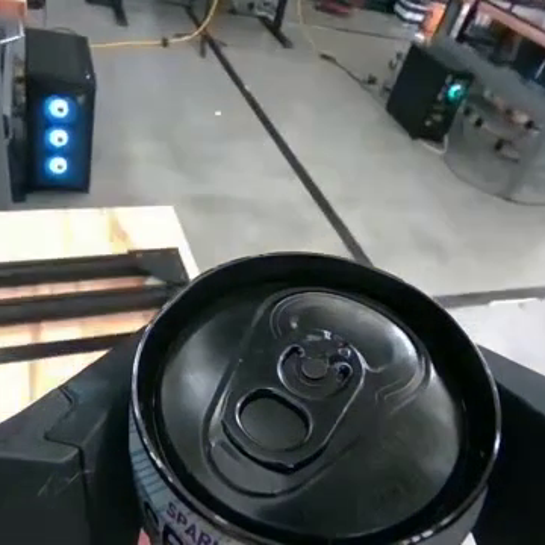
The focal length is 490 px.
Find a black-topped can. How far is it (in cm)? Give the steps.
Pixel: (315, 432)
Endpoints: (132, 399), (497, 399)
Apparent size = 497 - 132 = 365 px
Physical size ≈ 5.7 cm
Distance from the camera = focal length · physical size / apparent size = 490 · 5.7 / 365 = 7.7 cm
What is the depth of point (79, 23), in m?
3.56
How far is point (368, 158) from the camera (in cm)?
292.4
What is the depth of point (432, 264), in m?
2.24
